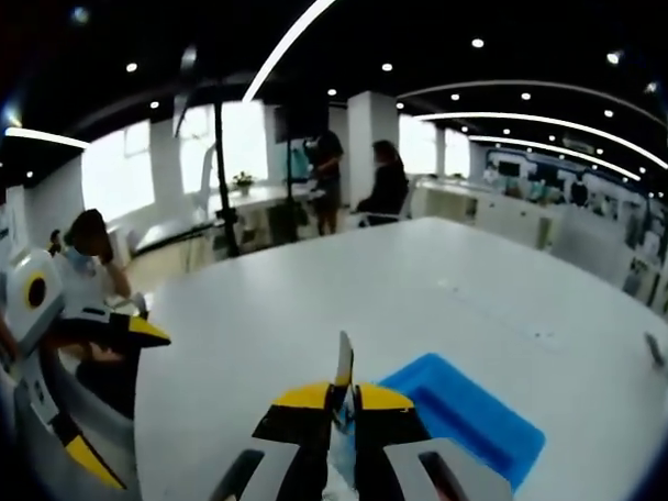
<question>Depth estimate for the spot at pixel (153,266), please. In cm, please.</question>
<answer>264.5 cm</answer>
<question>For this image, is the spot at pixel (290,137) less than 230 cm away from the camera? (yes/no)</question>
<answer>Yes</answer>
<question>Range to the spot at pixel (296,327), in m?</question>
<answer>0.353 m</answer>
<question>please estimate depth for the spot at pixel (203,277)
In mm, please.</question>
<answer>539 mm</answer>
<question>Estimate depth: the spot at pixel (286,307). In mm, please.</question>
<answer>410 mm</answer>
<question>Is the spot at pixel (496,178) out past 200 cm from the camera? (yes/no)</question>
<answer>Yes</answer>
